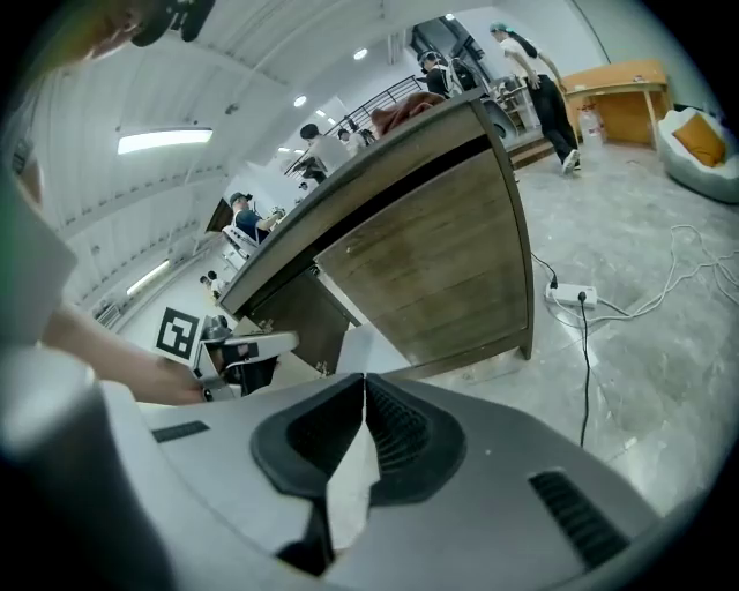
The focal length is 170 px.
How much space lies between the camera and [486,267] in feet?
0.99

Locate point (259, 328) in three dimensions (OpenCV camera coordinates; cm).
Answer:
(-34.8, 12.9, 50.7)

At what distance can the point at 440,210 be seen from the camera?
0.839 ft

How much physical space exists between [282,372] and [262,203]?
3.56m

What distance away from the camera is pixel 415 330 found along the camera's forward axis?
1.400 feet

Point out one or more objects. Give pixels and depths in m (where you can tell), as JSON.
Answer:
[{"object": "power strip", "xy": [575, 296]}, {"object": "closed wooden door", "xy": [438, 266], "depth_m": 0.315}]

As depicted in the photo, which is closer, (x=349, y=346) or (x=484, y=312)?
(x=484, y=312)

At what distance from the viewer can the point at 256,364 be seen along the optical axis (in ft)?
0.69

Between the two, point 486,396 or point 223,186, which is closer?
point 486,396

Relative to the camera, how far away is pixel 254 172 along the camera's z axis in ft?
9.13

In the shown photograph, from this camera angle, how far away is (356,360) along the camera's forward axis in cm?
71.3

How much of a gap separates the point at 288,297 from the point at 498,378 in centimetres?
87.5

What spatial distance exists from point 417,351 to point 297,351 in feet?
1.42

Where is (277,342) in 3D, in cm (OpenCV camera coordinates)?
(-11.8, 7.1, 21.2)

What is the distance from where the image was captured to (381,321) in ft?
1.38

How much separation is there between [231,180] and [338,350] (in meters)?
4.11

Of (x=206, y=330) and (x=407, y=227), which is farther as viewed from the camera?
(x=407, y=227)

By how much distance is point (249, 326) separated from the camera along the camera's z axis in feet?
1.60
